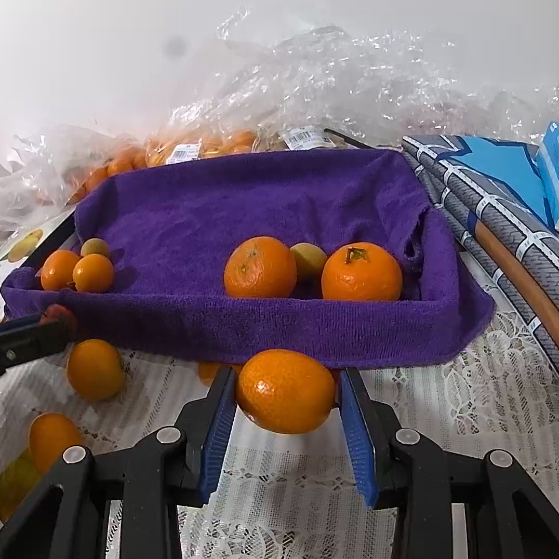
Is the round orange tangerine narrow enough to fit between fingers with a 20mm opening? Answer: no
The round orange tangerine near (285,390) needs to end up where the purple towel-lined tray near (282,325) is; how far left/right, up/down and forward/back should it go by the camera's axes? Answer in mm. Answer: left: 1mm, then up: 18mm, then forward: 40mm
